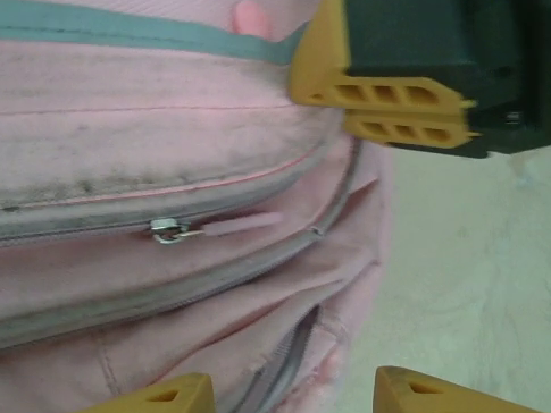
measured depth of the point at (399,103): 4.9in
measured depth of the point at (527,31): 4.1in
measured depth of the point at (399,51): 4.4in
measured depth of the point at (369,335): 8.9in
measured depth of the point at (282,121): 5.6in
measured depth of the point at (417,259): 10.1in
